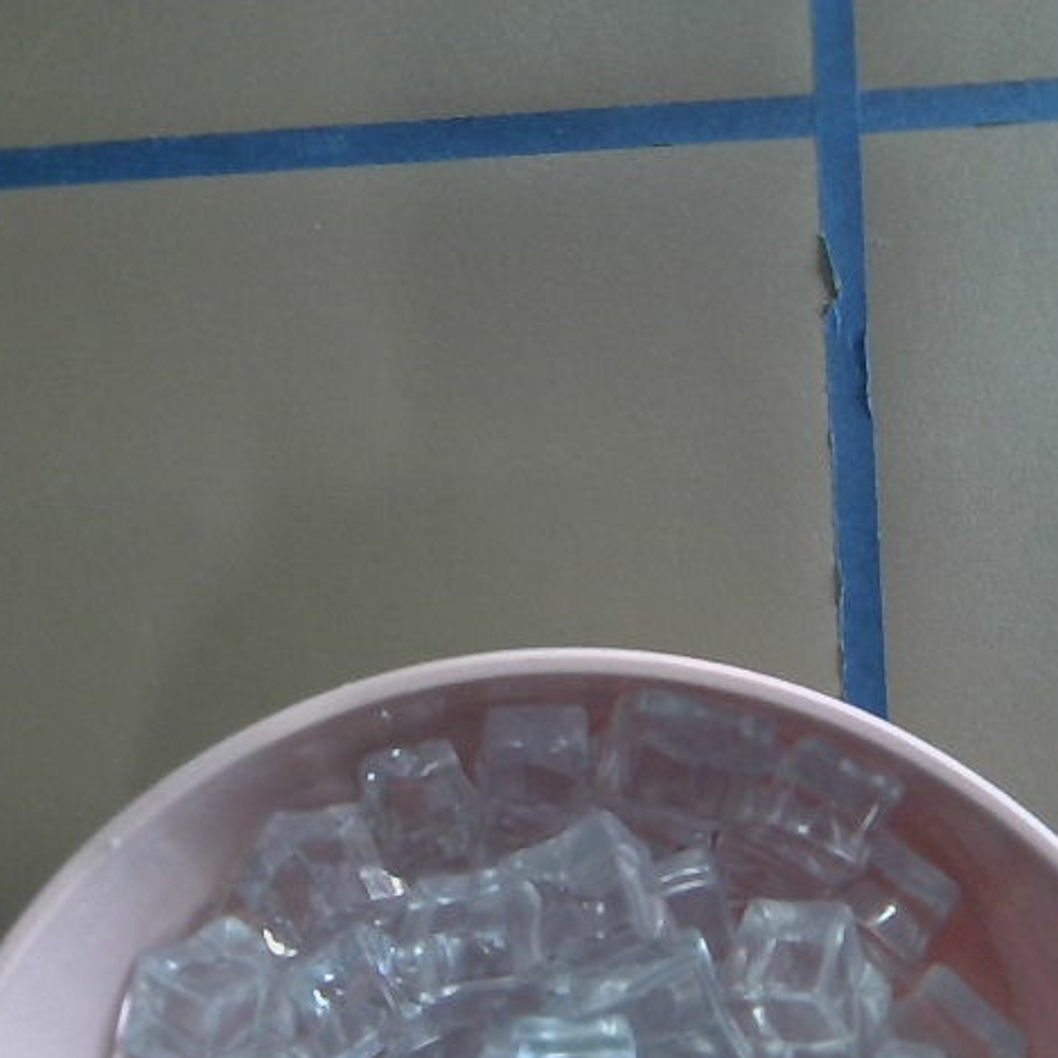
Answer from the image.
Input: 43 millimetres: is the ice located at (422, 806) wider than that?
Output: No.
